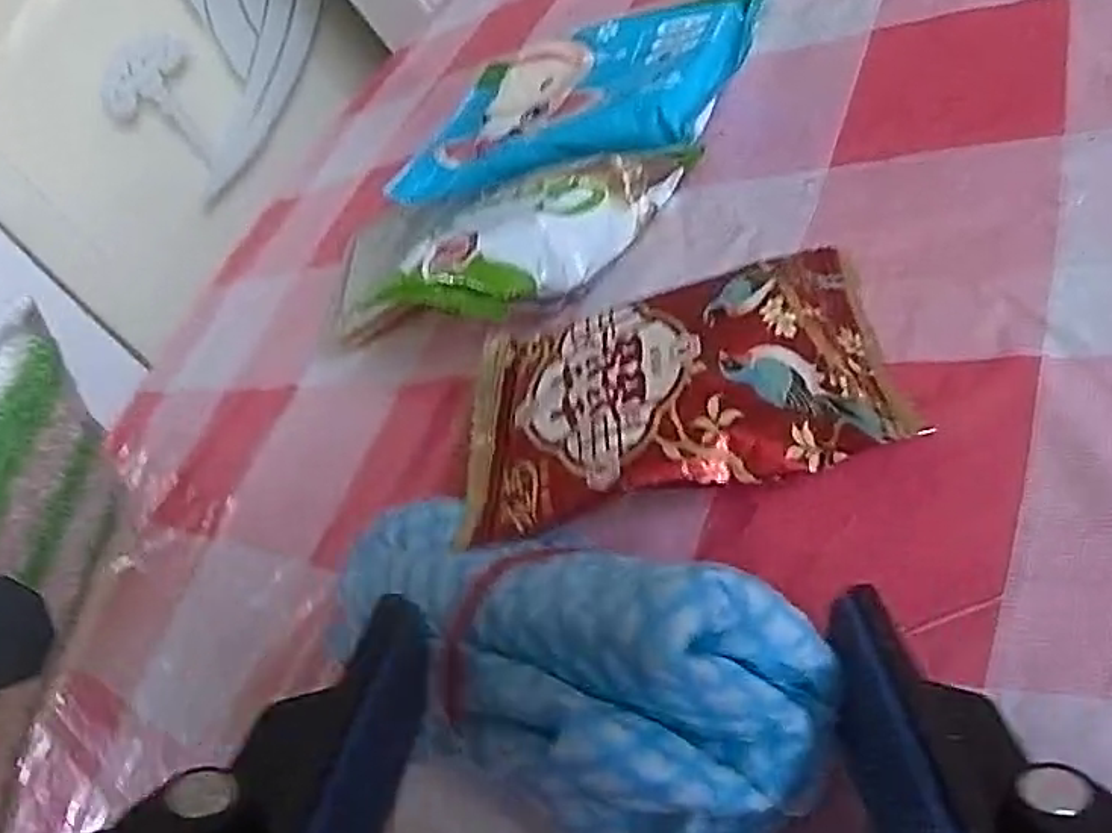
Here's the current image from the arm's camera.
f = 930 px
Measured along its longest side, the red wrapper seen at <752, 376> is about 8.2 cm.
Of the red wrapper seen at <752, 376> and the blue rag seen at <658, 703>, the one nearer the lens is the blue rag.
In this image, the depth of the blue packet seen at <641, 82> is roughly 24.1 cm.
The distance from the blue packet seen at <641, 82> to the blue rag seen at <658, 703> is 18.3 cm.
